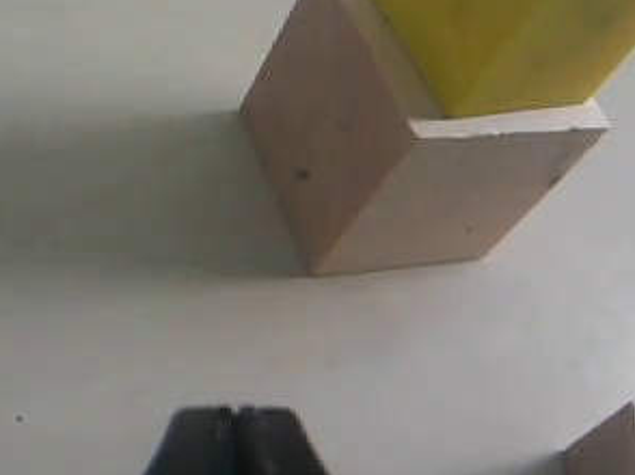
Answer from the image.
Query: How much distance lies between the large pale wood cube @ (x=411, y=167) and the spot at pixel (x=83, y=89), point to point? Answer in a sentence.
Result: It's about 5.1 inches.
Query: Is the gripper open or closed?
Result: It looks closed.
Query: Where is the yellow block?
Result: The yellow block is on top of a pale wooden block.
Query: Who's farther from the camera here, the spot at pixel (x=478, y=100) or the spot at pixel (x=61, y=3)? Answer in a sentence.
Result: It's the spot at pixel (x=61, y=3).
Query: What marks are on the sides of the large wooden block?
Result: It has a few small dark spots that look like knots.
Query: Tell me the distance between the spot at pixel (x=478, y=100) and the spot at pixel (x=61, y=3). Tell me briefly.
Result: About 6.8 inches, straight-line.
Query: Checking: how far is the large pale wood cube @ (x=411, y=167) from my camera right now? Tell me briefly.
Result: 13.0 inches.
